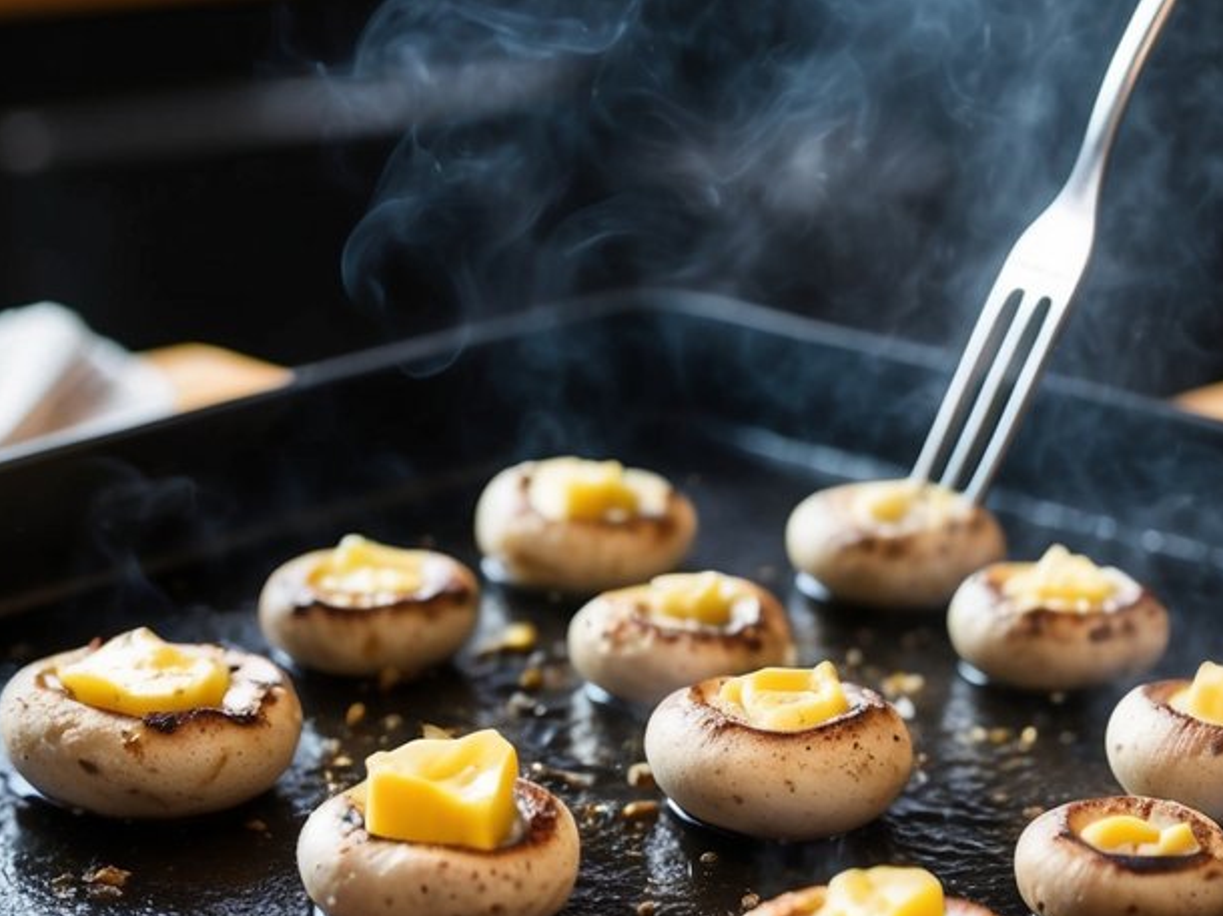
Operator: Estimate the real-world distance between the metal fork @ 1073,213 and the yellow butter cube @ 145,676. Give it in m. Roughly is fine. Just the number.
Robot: 0.23
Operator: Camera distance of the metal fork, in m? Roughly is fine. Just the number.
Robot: 0.91
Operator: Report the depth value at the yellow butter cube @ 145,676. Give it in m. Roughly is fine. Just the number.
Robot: 0.81
